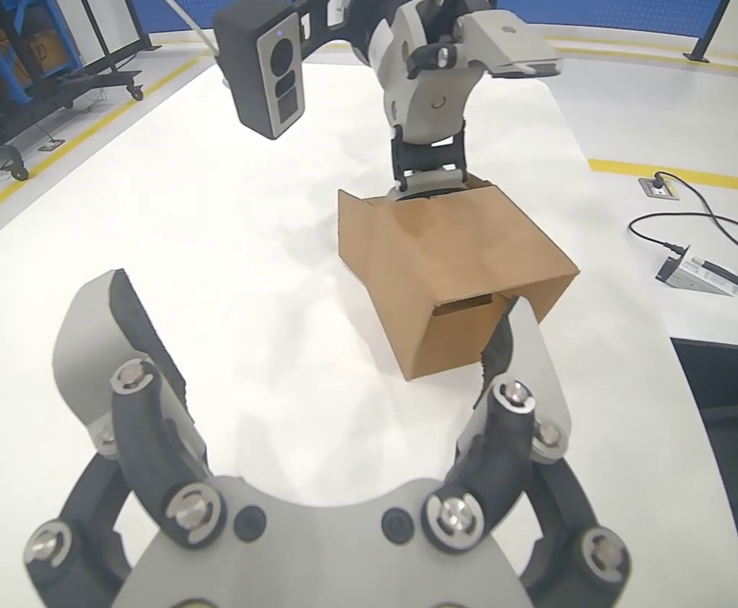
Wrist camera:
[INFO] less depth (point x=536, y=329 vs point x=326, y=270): point x=536, y=329
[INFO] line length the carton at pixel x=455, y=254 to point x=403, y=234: 0.030 m
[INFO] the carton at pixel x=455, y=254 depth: 0.186 m
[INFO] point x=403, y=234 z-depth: 0.195 m
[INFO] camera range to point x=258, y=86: 0.166 m
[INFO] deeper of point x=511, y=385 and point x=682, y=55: point x=682, y=55
